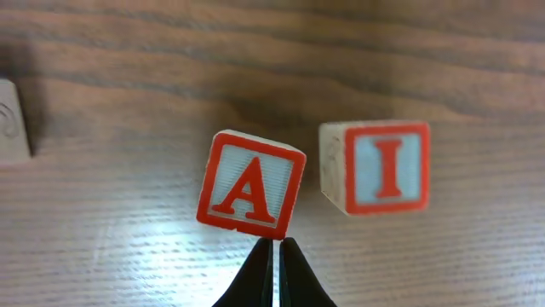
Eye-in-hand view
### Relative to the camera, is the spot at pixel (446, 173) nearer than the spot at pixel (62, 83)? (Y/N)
N

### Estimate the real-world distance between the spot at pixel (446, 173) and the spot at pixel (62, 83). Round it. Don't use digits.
sixteen centimetres

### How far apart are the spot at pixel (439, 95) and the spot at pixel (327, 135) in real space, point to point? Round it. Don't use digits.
six centimetres

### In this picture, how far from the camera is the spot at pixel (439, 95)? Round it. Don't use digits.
twelve centimetres

